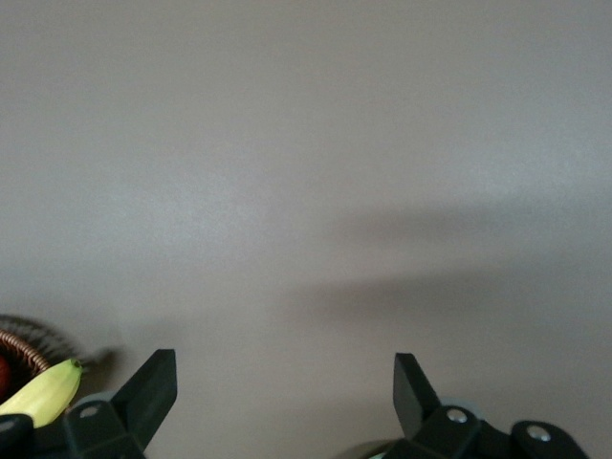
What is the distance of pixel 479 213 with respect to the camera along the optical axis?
35.0 cm

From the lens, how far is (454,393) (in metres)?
0.360

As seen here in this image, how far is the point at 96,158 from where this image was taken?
1.176 ft

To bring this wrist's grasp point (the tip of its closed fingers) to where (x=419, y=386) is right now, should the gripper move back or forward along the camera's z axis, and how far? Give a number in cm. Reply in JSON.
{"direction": "back", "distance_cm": 4.2}

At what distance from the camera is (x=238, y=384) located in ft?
1.205

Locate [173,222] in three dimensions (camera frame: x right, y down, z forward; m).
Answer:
(-0.132, -0.011, 0.360)

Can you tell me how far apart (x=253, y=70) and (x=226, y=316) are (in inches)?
9.40

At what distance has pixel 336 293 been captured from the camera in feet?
1.178

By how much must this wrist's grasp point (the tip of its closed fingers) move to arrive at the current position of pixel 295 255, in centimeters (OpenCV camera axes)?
(-0.3, -4.1, 19.4)

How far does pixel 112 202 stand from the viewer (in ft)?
1.183

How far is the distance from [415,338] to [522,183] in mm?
180

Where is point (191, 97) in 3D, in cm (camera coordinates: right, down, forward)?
(-11.2, -13.1, 35.3)

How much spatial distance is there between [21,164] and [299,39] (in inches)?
11.70

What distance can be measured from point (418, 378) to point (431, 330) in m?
0.248

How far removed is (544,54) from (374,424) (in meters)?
0.387

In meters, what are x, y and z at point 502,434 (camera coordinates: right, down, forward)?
(0.055, 0.057, 0.104)

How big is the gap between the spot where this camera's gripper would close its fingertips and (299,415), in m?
0.234

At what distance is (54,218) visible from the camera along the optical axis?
363mm

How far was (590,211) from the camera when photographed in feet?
1.139

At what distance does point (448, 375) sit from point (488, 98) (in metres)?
0.267

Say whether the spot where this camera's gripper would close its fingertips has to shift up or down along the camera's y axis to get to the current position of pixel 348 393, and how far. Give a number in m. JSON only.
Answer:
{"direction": "down", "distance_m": 0.095}

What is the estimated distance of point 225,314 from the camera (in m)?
0.364
